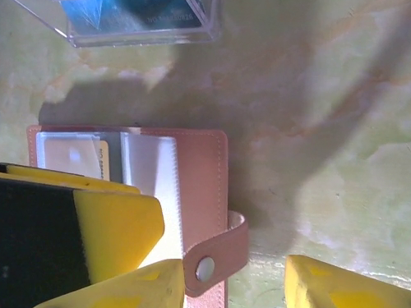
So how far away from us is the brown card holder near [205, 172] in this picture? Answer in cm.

17.5 centimeters

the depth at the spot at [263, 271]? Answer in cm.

17.5 centimeters

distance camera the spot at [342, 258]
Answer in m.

0.156 meters

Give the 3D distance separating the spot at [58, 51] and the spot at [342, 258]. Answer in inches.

8.6 inches

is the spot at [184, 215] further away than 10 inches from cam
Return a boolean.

false

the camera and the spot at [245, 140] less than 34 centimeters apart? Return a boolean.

true

